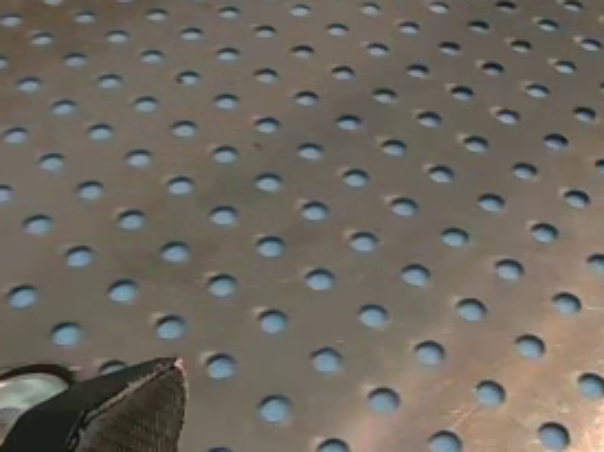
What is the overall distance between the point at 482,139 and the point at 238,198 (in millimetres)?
91

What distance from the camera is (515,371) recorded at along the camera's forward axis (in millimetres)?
243

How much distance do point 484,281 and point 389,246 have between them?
0.106 feet

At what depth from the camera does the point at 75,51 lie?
1.146 ft

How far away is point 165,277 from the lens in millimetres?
272

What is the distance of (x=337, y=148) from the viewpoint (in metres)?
0.310

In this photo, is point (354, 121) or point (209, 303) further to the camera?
point (354, 121)

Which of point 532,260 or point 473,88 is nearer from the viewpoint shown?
point 532,260

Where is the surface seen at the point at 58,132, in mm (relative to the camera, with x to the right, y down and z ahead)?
(-86, -33, 319)

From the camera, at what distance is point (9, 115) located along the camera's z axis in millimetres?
325

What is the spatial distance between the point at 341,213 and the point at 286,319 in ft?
0.150

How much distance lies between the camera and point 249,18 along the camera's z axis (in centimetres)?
36.2

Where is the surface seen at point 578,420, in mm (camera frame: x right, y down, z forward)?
(76, 53, 230)

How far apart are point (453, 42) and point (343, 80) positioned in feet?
0.166

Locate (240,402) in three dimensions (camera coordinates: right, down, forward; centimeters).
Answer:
(-1.6, 4.9, 24.1)

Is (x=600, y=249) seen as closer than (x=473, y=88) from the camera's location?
Yes

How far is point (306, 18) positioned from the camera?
36.2cm

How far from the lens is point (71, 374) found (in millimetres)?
255

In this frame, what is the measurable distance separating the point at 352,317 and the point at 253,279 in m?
0.034

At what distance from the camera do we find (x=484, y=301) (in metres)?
0.261

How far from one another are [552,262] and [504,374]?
0.046 m
